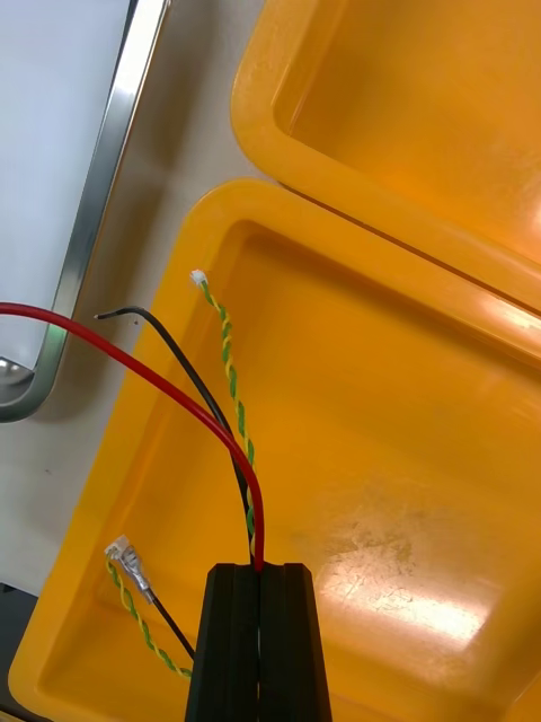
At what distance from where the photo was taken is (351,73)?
208 millimetres

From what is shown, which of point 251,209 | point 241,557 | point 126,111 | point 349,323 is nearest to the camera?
point 251,209

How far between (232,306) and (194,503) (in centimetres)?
12.8

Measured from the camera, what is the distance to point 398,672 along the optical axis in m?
0.311

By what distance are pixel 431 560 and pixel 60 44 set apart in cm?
35.3

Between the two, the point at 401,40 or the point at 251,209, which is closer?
the point at 251,209

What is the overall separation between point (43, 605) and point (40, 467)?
8.5cm

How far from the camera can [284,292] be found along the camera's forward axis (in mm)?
239

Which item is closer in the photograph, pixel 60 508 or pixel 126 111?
pixel 126 111

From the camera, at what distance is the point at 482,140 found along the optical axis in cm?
21.3

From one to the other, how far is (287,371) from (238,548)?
12.5 cm

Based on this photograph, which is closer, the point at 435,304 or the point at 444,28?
the point at 435,304

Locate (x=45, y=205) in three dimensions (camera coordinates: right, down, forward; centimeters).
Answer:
(-11.3, -8.1, 23.1)

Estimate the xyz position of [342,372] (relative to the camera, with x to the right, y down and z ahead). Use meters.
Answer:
(0.046, 0.007, 0.250)

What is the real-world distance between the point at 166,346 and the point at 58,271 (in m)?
0.101

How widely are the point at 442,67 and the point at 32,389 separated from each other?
25.6cm

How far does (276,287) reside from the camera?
0.239m

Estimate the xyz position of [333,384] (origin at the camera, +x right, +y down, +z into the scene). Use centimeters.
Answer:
(4.1, 1.3, 25.2)

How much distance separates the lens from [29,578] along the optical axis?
12.11 inches

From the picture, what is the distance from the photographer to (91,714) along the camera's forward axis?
9.82 inches

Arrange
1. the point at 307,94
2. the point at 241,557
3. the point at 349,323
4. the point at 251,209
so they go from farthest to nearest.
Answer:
the point at 241,557 → the point at 349,323 → the point at 307,94 → the point at 251,209

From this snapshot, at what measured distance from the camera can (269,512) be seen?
0.278 meters

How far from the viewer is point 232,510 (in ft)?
0.917
